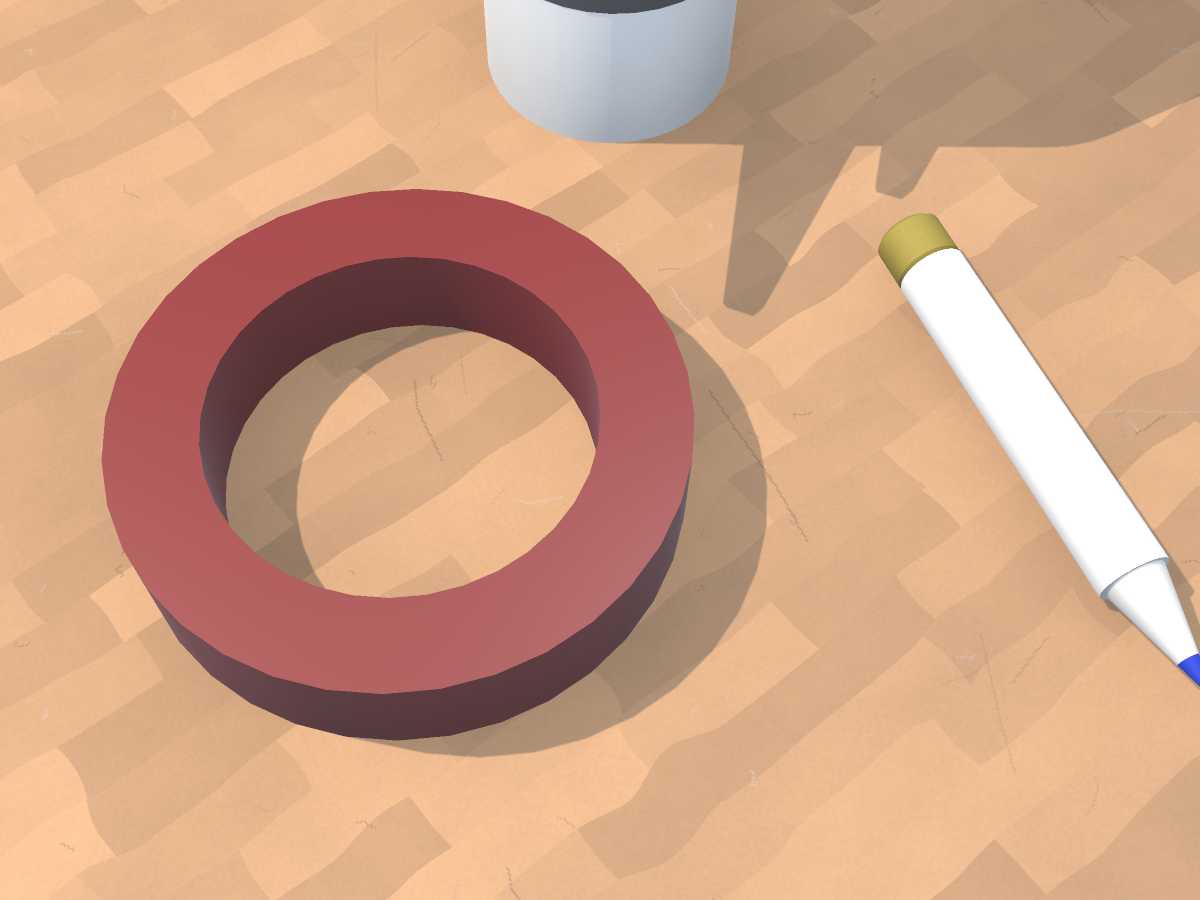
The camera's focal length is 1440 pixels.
more distant: the spot at pixel (895, 362) or the spot at pixel (1188, 635): The spot at pixel (895, 362).
depth to the spot at pixel (1191, 664): 26.7 centimeters.
the marker @ (1039, 434) → the spot at pixel (975, 392) length: 1.7 centimeters.
proximity winner the marker @ (1039, 434) vs the spot at pixel (125, 196): The marker @ (1039, 434).
the spot at pixel (1191, 664) to the spot at pixel (1188, 635) straight line: 0.5 centimeters.
greater camera distance (the spot at pixel (451, 629), the spot at pixel (975, 392)): The spot at pixel (975, 392).
true distance the spot at pixel (125, 196) to the spot at pixel (1163, 529): 23.9 centimeters.
